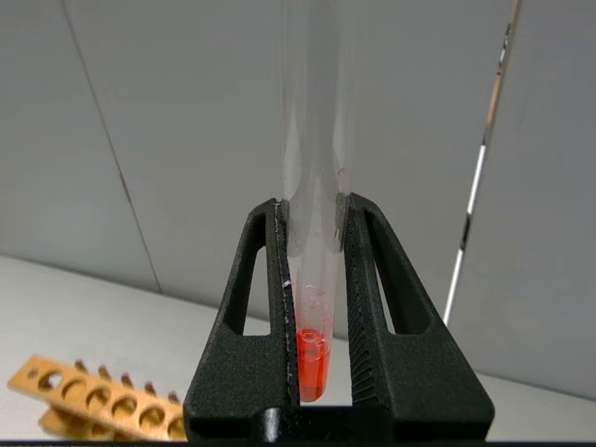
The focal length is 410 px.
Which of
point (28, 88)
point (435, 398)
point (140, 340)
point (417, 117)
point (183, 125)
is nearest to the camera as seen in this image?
point (435, 398)

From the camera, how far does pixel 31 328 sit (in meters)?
0.549

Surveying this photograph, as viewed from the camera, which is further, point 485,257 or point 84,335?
point 84,335

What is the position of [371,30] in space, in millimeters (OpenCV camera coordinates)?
(54, -144, 304)

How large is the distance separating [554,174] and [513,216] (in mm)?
46

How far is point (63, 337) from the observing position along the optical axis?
53.1cm

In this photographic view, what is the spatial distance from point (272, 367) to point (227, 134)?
34.4 centimetres

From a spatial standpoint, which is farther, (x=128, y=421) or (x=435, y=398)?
(x=128, y=421)

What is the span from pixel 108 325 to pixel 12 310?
16.6 centimetres

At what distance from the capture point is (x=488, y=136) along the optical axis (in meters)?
0.318

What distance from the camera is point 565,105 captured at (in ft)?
0.950

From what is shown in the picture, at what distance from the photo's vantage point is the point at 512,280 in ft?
1.253

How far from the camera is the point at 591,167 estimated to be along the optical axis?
1.004 feet

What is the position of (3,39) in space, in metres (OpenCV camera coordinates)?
(-0.320, -0.200, 0.423)

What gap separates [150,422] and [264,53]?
0.330 m

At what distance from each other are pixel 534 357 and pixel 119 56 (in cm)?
51.9

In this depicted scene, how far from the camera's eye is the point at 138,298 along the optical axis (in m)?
0.586

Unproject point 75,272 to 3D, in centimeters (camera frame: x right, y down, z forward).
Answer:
(-36.8, 8.0, 64.9)

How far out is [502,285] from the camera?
388mm

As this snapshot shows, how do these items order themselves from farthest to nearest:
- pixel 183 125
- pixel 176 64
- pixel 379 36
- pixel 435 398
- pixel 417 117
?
pixel 183 125 → pixel 176 64 → pixel 417 117 → pixel 379 36 → pixel 435 398

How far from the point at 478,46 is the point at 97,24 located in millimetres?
337

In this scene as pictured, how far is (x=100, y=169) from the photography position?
19.37 inches
